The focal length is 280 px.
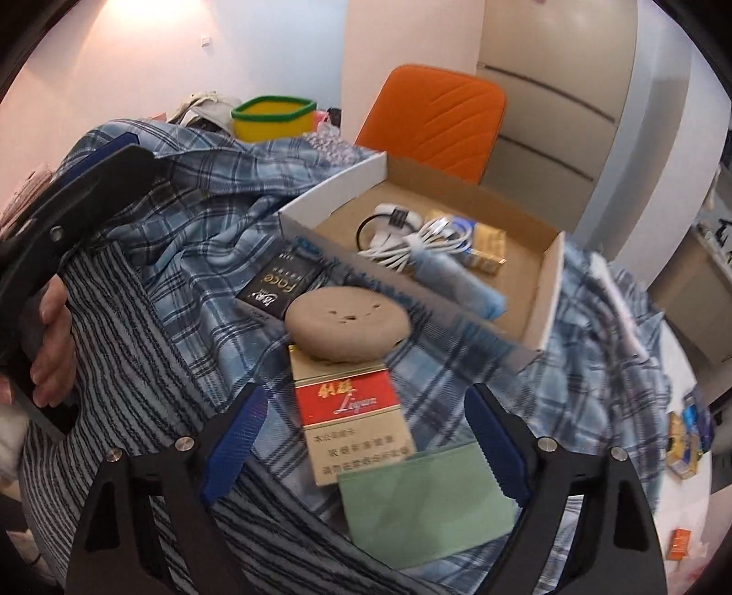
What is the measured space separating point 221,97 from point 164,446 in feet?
1.977

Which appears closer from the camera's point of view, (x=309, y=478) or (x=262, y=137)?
(x=309, y=478)

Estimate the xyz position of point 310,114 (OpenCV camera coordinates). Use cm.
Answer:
(-9.1, -32.1, 37.9)

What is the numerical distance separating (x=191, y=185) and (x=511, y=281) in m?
0.343

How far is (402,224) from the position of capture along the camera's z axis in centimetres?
25.1

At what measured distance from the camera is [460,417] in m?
0.169

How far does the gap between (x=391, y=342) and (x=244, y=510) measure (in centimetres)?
13.0

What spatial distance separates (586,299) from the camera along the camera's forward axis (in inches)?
9.46

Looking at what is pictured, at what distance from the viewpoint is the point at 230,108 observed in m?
0.393

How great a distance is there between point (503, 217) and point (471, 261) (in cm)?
9.4

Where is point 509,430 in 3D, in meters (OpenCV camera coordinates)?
(0.045, 0.038, 0.074)

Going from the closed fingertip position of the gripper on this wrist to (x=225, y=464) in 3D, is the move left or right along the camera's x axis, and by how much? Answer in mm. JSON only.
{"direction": "left", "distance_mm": 43}

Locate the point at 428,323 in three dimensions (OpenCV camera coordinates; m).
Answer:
(0.045, 0.011, 0.200)

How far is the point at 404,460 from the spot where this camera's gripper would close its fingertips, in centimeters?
4.6

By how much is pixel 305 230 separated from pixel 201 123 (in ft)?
1.428

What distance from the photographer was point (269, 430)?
15.3 cm

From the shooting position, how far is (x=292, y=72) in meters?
2.126

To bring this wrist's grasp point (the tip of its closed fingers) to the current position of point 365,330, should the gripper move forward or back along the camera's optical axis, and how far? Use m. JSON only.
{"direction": "forward", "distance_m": 0.035}

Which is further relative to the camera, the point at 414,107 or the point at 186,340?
the point at 414,107

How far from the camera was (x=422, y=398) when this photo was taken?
178mm

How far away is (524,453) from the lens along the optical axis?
0.063 m

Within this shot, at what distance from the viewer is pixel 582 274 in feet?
0.871

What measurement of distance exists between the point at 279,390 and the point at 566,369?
22.8 cm

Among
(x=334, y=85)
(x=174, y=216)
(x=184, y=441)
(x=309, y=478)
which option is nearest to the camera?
(x=184, y=441)

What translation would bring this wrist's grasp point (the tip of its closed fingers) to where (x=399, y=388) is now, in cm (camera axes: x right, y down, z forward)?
(2.1, 1.7, 5.4)

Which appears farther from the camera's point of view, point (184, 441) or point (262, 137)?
point (262, 137)

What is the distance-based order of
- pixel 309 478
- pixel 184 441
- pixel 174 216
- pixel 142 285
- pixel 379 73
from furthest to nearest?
1. pixel 379 73
2. pixel 174 216
3. pixel 142 285
4. pixel 309 478
5. pixel 184 441
